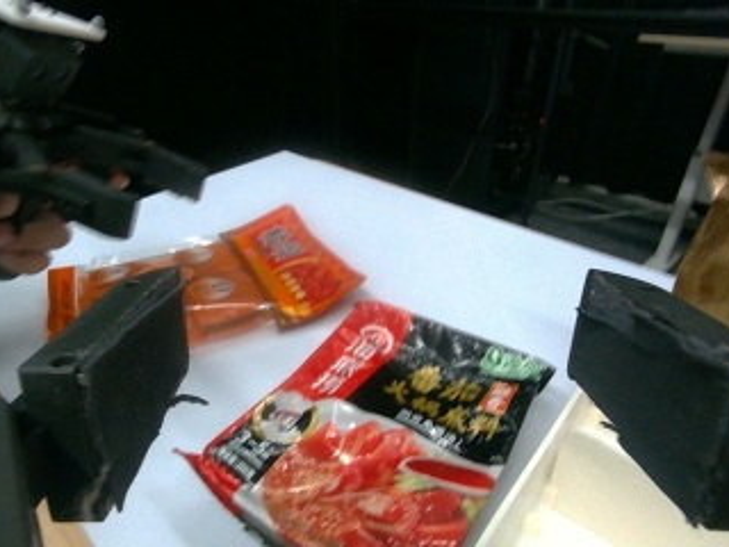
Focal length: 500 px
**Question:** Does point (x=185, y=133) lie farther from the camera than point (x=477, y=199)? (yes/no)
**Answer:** No.

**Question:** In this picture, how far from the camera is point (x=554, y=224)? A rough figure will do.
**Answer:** About 2.0 metres.

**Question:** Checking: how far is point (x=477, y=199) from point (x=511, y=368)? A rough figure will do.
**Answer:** About 1.5 metres.

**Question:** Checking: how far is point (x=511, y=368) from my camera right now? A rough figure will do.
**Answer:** About 0.3 metres.

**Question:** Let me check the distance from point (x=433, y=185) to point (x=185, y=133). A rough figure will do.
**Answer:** About 0.9 metres.

